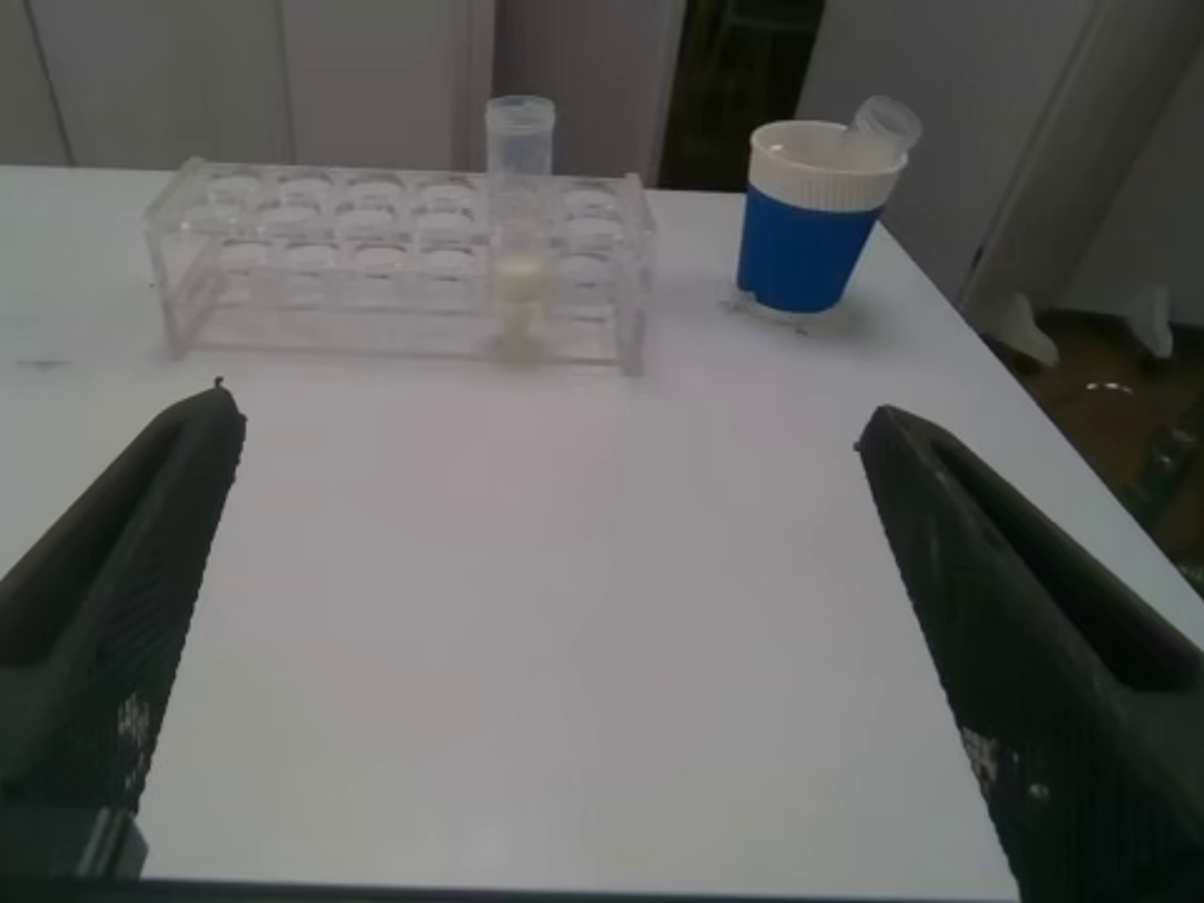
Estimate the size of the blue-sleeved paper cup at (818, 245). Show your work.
Physical size ≈ 10.3 cm
Opposite edges: (810, 312), (833, 123)
Size in the image = √((833 - 810)² + (312 - 123)²) = 190 px
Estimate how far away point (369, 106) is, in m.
1.179
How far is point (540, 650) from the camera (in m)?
0.282
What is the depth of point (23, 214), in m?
0.540
